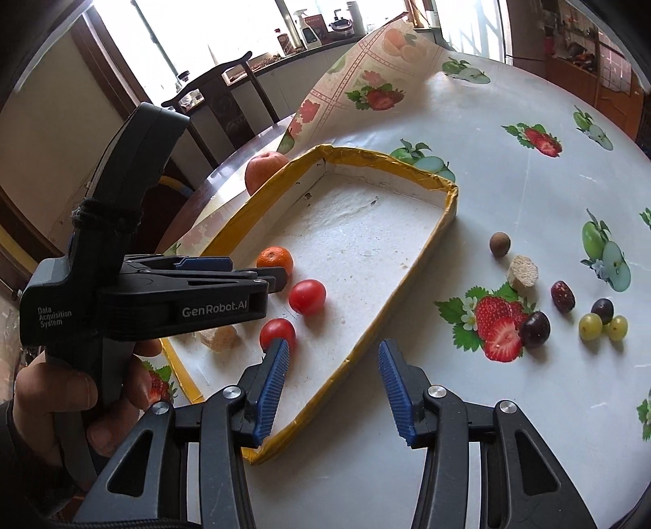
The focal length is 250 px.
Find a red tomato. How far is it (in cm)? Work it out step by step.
Position in the image: (308, 294)
Edge pixels: (302, 314), (311, 279)
Span in pixels = sqrt((311 - 302)^2 + (314 - 279)^2) = 36 px
Actual span: about 3.0 cm
Distance from the camera = focal length * actual span / span in pixels = 250 * 3.0 / 36 = 20.8 cm
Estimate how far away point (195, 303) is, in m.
0.09
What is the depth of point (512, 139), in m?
0.22
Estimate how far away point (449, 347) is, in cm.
17.5
